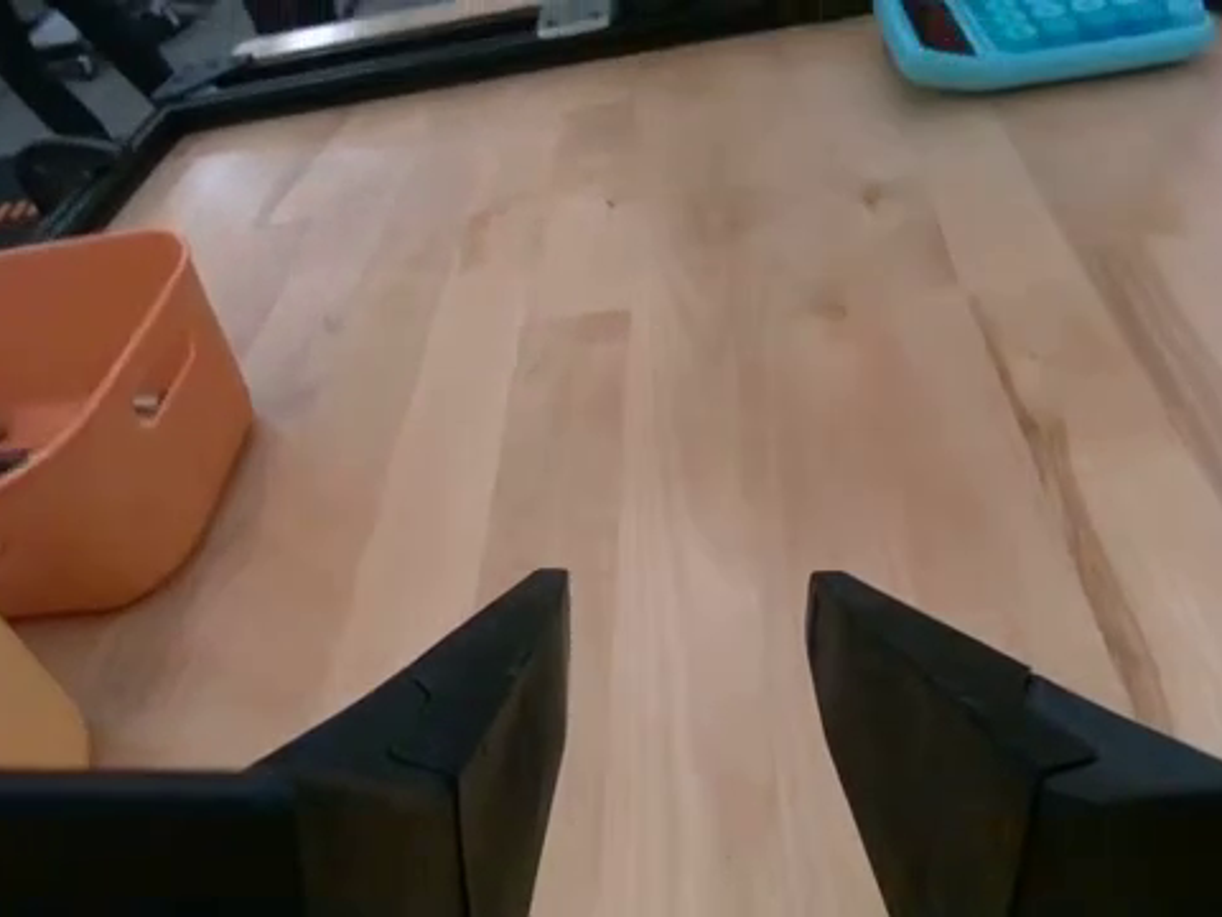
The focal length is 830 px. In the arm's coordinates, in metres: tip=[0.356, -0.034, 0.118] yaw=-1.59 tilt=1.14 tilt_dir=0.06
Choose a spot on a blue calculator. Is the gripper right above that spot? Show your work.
Blue calculator: pixel (971, 47)
Where the gripper would land: (763, 913)
Gap right in the image ≈ 0.158 m
Gap up in the image ≈ 0.395 m
Image right, in the arm's axes = (cos(yaw), sin(yaw)) = (cos(-1.59), sin(-1.59)) = (-0.019, -1.000)
Image up, in the arm's axes = (-sin(yaw), cos(yaw)) = (1.000, -0.019)
Move = gap right × image right + gap up × image up = 0.158 × (-0.019, -1.000) + 0.395 × (1.000, -0.019) = (0.392, -0.166) m
Goal = tip + move = (0.356, -0.034) + (0.392, -0.166) = (0.748, -0.200) m
Distance to move = √(0.392² + (-0.166)²) = 0.426 m
Lined up (within 0.02 m)? 0.426 ≥ 0.02, so no
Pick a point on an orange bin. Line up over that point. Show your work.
Orange bin: pixel (26, 334)
Where the gripper would land: (763, 913)
Gap right in the image ≈ -0.288 m
Gap up in the image ≈ 0.230 m
Image right, in the arm's axes = (cos(yaw), sin(yaw)) = (cos(-1.59), sin(-1.59)) = (-0.019, -1.000)
Image up, in the arm's axes = (-sin(yaw), cos(yaw)) = (1.000, -0.019)
Move = gap right × image right + gap up × image up = -0.288 × (-0.019, -1.000) + 0.230 × (1.000, -0.019) = (0.235, 0.284) m
Goal = tip + move = (0.356, -0.034) + (0.235, 0.284) = (0.591, 0.250) m
Distance to move = √(0.235² + 0.284²) = 0.369 m
Lined up before the move (within 0.02 m)? 0.369 ≥ 0.02, so no
